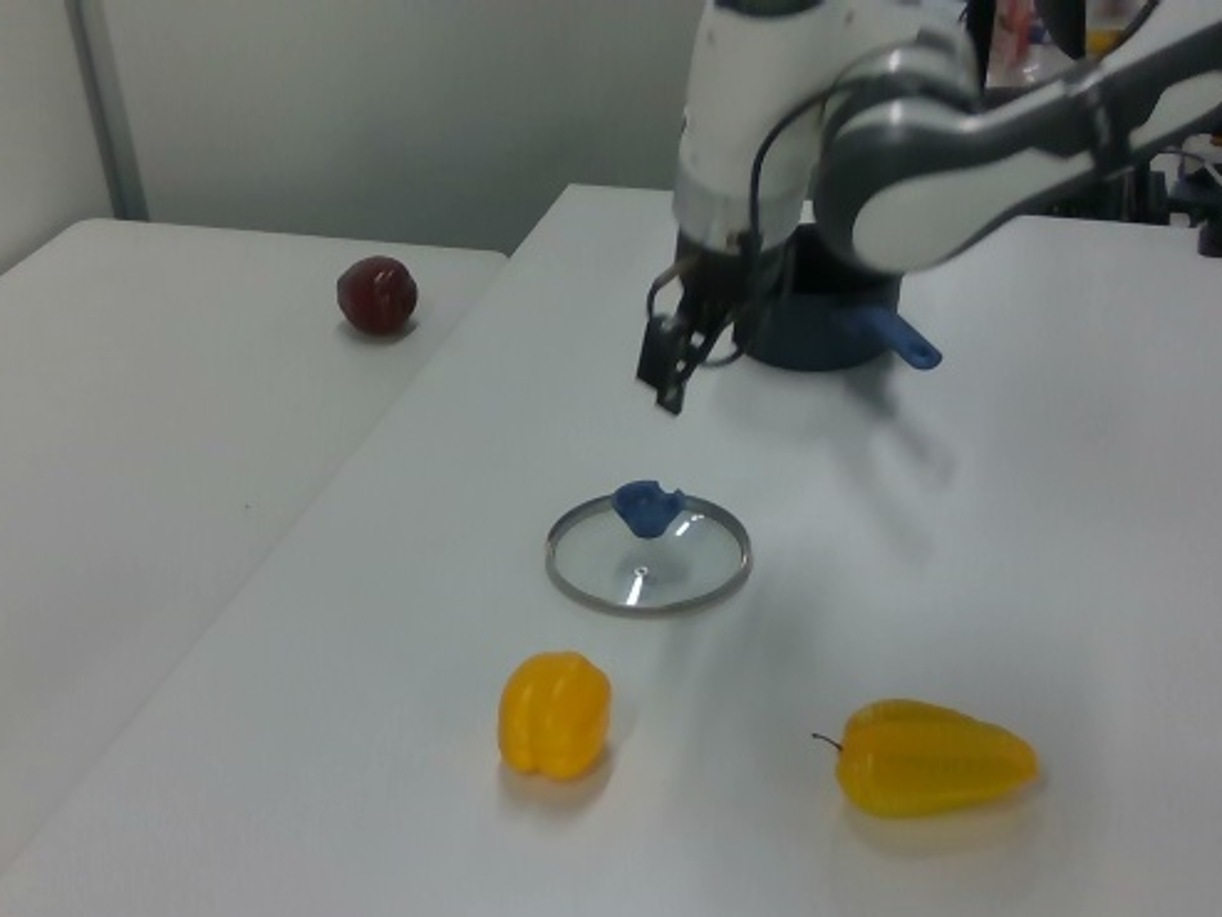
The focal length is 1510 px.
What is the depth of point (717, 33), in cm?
89.0
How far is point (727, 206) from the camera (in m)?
0.974
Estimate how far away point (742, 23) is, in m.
0.875
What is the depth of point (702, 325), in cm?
107.7
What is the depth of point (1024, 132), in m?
0.823
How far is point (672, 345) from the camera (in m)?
1.059
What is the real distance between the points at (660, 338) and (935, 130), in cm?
26.6
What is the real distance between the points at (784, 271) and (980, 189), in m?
0.283
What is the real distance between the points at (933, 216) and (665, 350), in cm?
25.1
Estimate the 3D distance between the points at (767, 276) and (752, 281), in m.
0.013
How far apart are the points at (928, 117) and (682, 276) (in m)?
0.237
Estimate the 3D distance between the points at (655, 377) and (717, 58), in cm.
25.6
